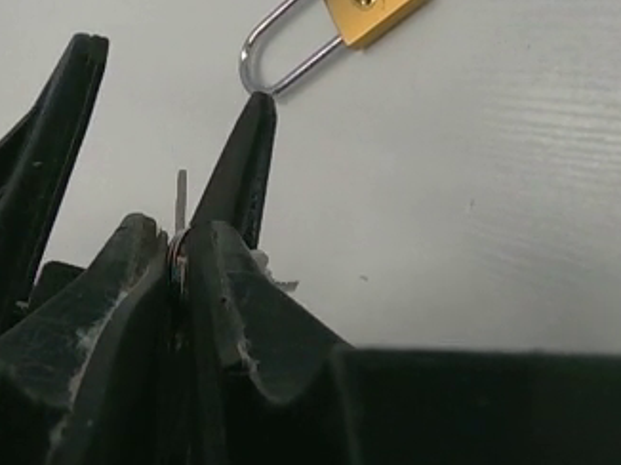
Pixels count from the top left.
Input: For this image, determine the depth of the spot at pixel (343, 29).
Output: 361 mm.
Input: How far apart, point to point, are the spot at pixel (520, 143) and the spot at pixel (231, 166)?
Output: 168 mm.
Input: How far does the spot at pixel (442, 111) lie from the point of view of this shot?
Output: 339 mm.
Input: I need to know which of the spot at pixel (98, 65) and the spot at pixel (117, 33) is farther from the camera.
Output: The spot at pixel (117, 33).
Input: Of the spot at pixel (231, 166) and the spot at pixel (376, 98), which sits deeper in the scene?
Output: The spot at pixel (376, 98).
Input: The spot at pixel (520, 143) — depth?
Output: 315 mm.
